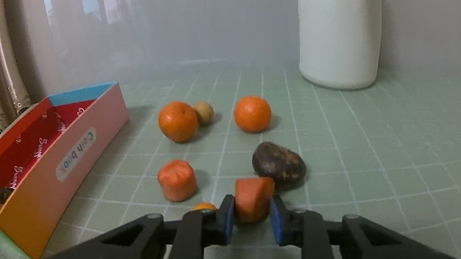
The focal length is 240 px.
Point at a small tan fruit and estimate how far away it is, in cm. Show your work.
Position in the image: (204, 113)
Endpoints: (200, 101), (209, 124)
Apparent span = sqrt((209 - 200)^2 + (124 - 101)^2) = 25 px
Real span: about 2.7 cm
Distance = focal length * real span / apparent span = 240 * 2.7 / 25 = 25.9 cm
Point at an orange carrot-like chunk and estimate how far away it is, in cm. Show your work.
Position in the image: (252, 197)
Endpoints: (254, 177), (254, 222)
Apparent span = 222 - 177 = 45 px
Real span: about 2.7 cm
Distance = focal length * real span / apparent span = 240 * 2.7 / 45 = 14.4 cm
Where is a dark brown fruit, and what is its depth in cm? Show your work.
Position in the image: (279, 166)
Endpoints: (256, 148), (301, 182)
Apparent span = sqrt((301 - 256)^2 + (182 - 148)^2) = 56 px
Real span: about 4.3 cm
Distance = focal length * real span / apparent span = 240 * 4.3 / 56 = 18.4 cm
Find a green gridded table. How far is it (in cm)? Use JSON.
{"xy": [402, 157], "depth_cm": 19.8}
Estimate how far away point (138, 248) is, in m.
0.063
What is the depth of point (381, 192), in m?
0.169
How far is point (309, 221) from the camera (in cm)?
8.8
